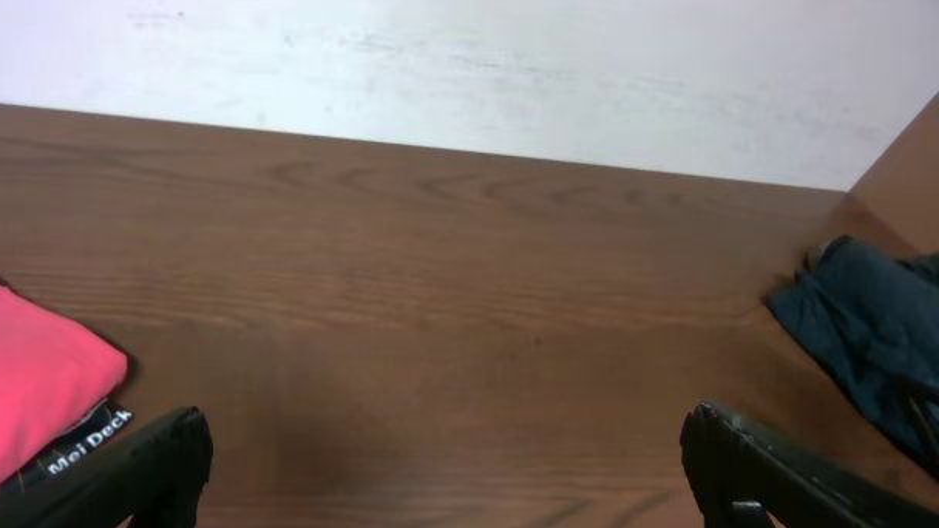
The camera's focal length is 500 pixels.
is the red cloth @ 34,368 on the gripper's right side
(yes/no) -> No
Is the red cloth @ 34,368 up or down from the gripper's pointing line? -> Down
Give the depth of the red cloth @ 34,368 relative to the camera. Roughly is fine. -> 0.34 m
